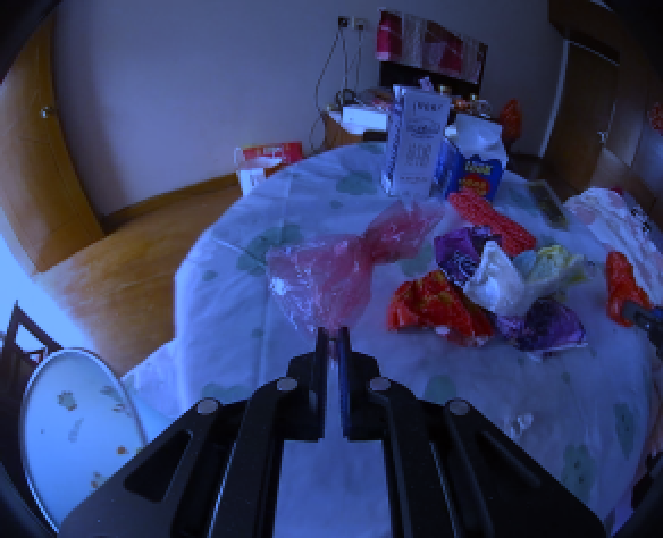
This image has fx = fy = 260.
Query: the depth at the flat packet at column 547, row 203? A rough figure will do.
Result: About 29 cm.
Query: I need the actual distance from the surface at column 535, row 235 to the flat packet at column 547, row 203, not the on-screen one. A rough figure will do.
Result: About 10 cm.
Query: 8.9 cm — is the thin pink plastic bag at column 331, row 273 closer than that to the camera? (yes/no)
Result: No.
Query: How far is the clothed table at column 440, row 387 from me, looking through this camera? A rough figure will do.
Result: About 14 cm.
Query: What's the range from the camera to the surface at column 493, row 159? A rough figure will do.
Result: About 25 cm.
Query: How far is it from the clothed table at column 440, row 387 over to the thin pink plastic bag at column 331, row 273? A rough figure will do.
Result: About 10 cm.
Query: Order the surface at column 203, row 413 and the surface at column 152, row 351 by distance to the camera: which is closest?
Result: The surface at column 203, row 413.
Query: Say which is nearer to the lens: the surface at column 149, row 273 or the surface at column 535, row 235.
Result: The surface at column 535, row 235.
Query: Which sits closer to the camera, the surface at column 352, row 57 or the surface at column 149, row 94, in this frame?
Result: The surface at column 149, row 94.
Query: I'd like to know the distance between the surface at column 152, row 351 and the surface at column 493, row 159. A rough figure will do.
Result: About 112 cm.
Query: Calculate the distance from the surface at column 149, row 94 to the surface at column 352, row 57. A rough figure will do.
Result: About 121 cm.
